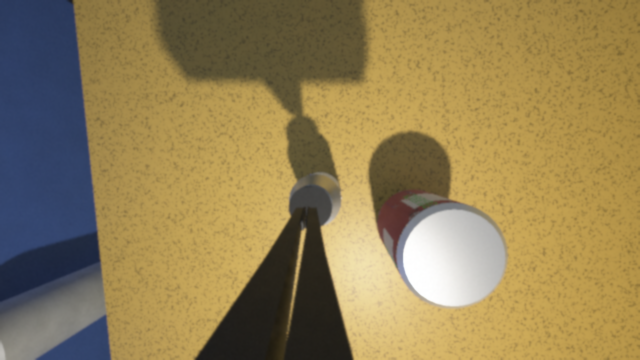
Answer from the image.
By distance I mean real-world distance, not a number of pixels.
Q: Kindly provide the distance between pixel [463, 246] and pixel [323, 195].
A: ~10 cm.
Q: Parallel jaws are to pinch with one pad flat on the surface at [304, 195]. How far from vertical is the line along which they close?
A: ~0°.
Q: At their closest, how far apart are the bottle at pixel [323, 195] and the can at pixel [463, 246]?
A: ~4 cm.
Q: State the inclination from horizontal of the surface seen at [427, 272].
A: ~0°.
